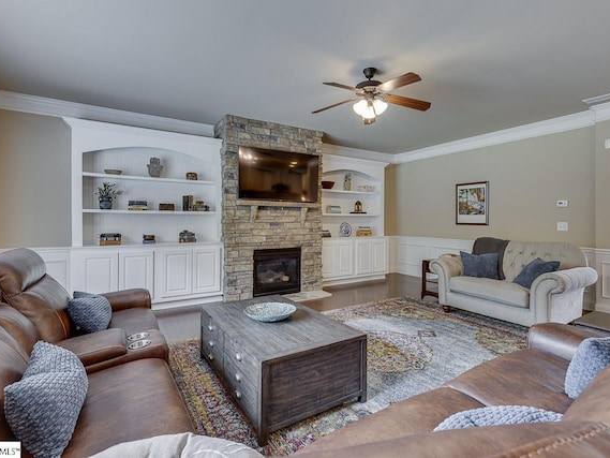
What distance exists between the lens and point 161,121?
15.6 feet

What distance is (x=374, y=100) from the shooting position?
3.15m

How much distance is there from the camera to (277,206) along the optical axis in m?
5.07

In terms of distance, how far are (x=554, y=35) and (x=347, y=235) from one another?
4532 millimetres

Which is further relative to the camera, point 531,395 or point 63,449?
point 531,395

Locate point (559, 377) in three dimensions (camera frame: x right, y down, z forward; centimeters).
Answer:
(123, 72, 150)

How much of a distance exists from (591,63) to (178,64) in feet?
12.9

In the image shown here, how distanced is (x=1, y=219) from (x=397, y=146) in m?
6.19

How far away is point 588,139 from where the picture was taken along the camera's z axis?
14.1 feet

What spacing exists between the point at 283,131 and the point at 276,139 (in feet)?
0.67

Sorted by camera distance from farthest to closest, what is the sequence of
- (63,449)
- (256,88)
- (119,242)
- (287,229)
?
(287,229)
(119,242)
(256,88)
(63,449)

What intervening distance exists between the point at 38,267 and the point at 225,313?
133 centimetres

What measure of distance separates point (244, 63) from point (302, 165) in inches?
90.5

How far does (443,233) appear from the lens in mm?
6219

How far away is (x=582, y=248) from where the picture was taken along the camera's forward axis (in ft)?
14.3

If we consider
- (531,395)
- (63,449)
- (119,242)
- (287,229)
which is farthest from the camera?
(287,229)

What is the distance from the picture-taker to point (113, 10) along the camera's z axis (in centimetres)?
233

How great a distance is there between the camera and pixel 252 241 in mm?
4877

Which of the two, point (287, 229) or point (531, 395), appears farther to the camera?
point (287, 229)

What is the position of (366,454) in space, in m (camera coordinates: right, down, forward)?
(0.09, 0.32, 0.44)

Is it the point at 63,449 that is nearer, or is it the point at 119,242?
the point at 63,449

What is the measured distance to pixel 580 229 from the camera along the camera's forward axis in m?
4.40

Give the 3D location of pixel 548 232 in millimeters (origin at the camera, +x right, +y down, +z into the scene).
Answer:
(3725, 48, 4748)
